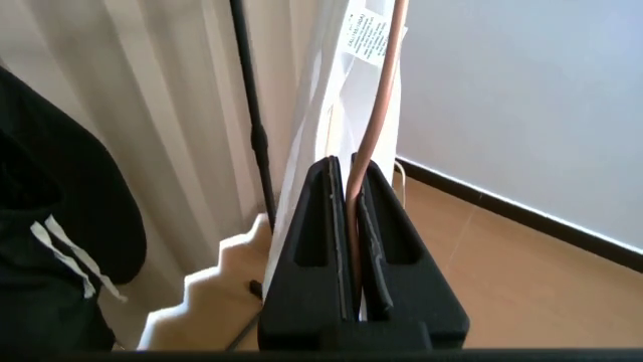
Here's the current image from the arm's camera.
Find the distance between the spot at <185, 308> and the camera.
In camera coordinates, the spot at <185, 308> has a depth of 125.9 cm.
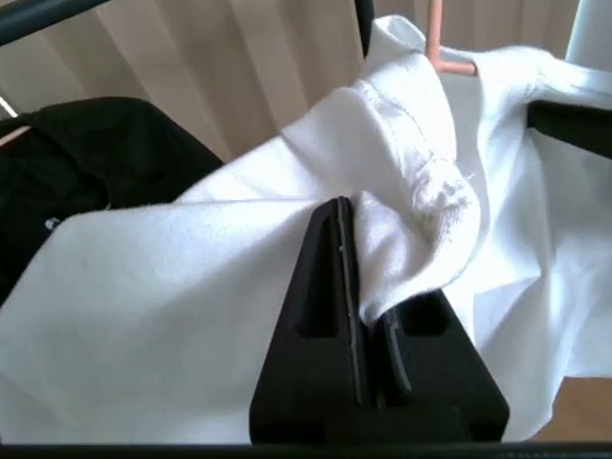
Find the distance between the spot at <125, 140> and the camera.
In camera coordinates, the spot at <125, 140> has a depth of 51.1 cm.
